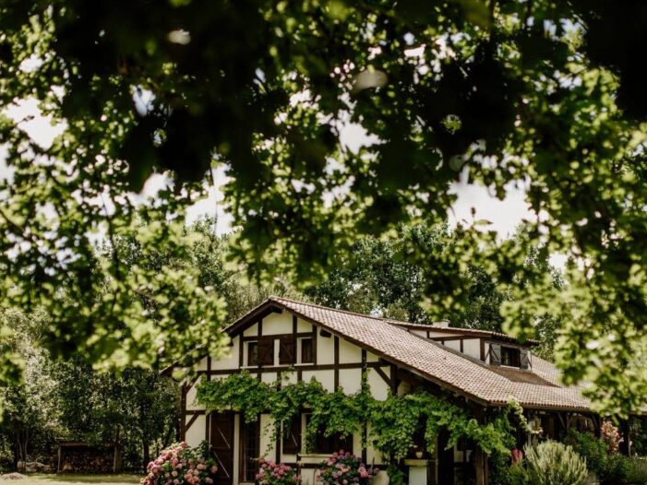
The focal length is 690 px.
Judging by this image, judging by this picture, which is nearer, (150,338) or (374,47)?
(374,47)

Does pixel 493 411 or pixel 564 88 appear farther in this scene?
pixel 493 411

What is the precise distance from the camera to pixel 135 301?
8427 mm

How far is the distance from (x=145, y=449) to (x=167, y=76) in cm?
3230

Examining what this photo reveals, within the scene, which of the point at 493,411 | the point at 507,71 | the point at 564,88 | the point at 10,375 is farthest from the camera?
the point at 493,411

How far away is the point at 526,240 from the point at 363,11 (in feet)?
10.7

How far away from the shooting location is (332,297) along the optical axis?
51.7m

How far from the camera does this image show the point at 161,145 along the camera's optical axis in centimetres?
292

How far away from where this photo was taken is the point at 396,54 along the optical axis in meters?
5.10

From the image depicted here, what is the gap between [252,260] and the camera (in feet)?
25.9

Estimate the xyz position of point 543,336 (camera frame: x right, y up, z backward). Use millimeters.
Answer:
(16144, -6883, -50306)

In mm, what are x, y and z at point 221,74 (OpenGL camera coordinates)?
(-390, 643, -2666)

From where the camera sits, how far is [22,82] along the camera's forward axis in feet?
25.6

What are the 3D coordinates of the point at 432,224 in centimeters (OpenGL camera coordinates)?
(114, 19, -722)

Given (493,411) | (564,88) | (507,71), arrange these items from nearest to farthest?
(507,71) → (564,88) → (493,411)

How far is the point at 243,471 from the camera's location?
78.3ft

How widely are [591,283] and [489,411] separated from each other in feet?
44.9

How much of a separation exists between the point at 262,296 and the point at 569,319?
34.6 metres

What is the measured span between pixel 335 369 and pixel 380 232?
1631 centimetres

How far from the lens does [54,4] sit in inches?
168

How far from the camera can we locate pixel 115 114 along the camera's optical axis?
6917 millimetres

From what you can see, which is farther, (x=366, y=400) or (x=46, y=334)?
(x=366, y=400)

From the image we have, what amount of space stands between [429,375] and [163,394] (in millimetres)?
18433
